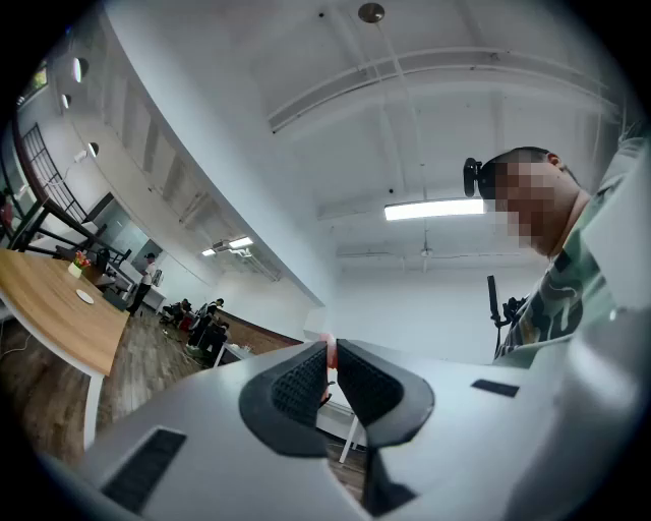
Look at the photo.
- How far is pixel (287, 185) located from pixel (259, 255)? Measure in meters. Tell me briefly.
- The distance from pixel (287, 185) to pixel (259, 255) is 2.54 m.
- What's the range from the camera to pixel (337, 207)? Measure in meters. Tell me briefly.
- The depth of pixel (337, 207) is 2.53 m.
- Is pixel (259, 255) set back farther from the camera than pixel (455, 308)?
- Yes.
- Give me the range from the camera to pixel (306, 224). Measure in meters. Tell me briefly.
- From the lens, pixel (306, 224) is about 2.41 m away.
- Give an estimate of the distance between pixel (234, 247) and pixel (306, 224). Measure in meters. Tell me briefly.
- Measured point to point, pixel (234, 247) and pixel (306, 224) are 2.38 m apart.
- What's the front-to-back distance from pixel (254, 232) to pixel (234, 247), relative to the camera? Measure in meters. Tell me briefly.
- The additional distance from the camera to pixel (234, 247), beyond pixel (254, 232), is 1.98 m.
